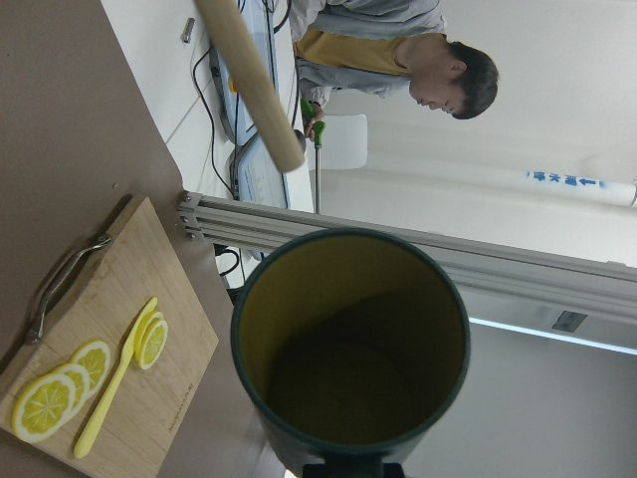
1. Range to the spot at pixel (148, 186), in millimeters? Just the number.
518
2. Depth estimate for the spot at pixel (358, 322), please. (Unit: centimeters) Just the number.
21.1
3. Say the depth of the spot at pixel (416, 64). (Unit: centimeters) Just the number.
146.2
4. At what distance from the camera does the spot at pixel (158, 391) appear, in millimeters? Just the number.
589
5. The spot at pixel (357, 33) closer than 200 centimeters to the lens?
Yes.
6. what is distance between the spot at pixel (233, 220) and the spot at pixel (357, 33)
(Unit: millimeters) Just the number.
1103
